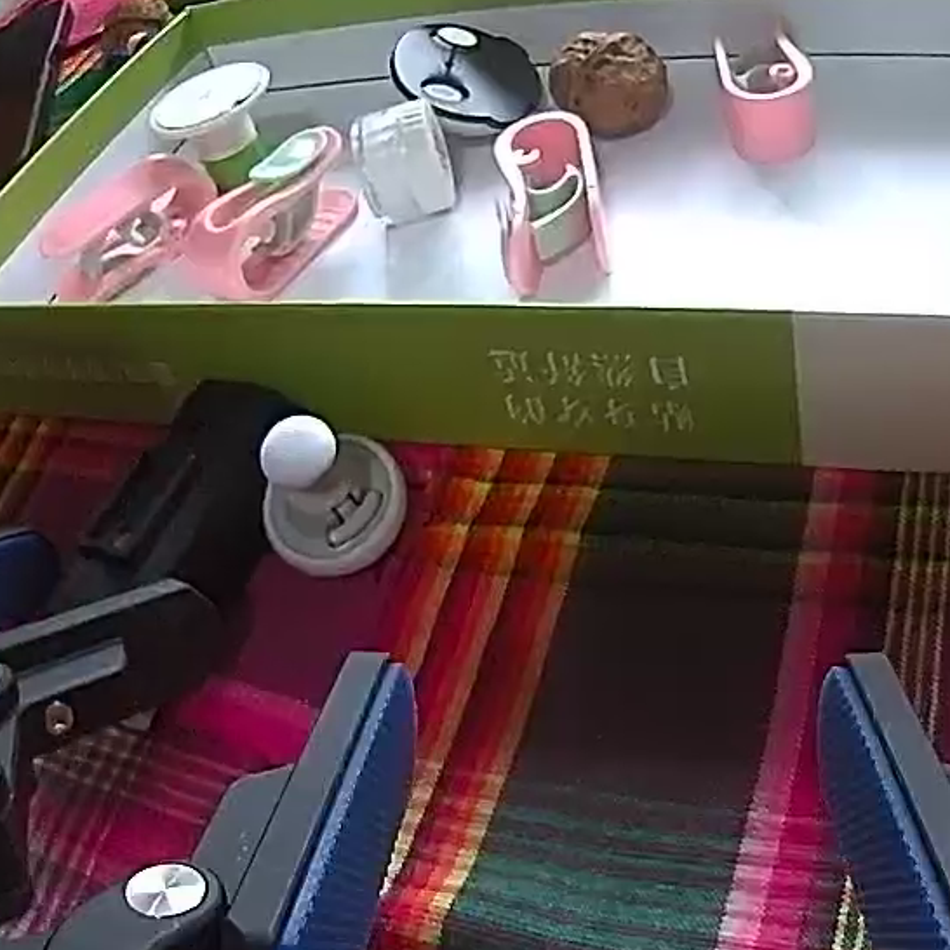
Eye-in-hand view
(1) Suppose the white knob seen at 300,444 is rotated so it points at the walnut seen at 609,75. Does it then point right or left in the camera's view?
(A) left (B) right
Solution: (B)
(2) Which direction, left or right as seen by the camera, moves the white knob horizontally farther from the walnut?
(A) left (B) right
Solution: (A)
(3) Imagine walking toward the camera from a point far beyond both objects along its line of sight. Which would you reach first, the walnut or the white knob?
(A) the white knob (B) the walnut
Solution: (B)
(4) The box seen at 802,272 would vanish from the frame earliest under a pan in which direction, left or right?
(A) left (B) right
Solution: (A)
